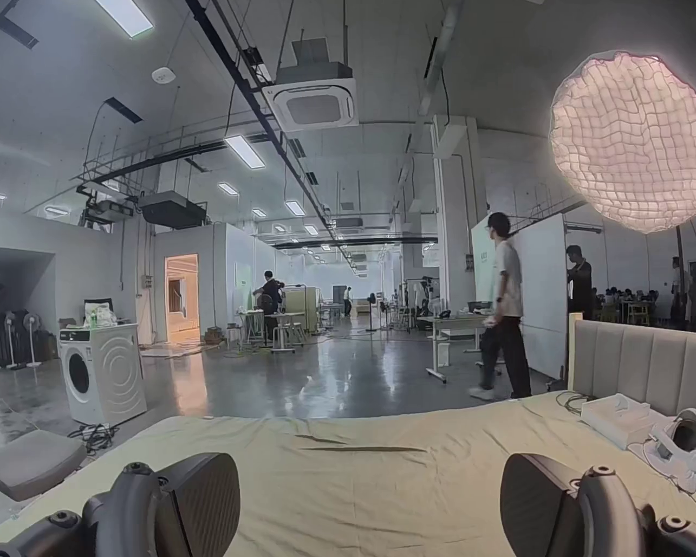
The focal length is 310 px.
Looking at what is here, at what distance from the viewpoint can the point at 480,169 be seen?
243.75 inches

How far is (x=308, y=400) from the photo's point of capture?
2.94 metres

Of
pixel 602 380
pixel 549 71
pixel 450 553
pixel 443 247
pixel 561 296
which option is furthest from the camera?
pixel 443 247

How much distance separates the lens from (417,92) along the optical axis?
17.425ft

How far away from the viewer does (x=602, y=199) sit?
43.25 inches

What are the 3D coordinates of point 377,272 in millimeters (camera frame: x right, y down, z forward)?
(704, -153, 7297)

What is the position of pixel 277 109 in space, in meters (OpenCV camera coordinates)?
(-0.861, -2.028, 3.318)

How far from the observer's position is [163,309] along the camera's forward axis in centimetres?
667.0

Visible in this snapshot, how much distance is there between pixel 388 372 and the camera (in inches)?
151.45

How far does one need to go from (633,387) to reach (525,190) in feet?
22.94

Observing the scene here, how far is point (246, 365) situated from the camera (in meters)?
4.64

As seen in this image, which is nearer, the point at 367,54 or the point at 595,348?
the point at 595,348

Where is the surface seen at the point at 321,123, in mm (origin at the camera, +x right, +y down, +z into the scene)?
(-368, -2012, 3694)

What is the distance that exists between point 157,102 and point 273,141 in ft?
8.37

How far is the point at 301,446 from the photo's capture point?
0.92 meters

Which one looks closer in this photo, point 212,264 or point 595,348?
point 595,348

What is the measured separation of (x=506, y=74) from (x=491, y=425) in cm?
595.9

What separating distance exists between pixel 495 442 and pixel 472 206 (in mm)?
6128

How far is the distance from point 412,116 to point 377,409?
19.745ft

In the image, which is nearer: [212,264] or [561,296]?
[561,296]

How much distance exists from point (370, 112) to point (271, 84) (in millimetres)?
3545

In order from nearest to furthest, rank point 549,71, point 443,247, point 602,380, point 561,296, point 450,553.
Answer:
point 450,553 < point 602,380 < point 561,296 < point 549,71 < point 443,247

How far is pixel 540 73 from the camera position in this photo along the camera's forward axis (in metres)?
4.06
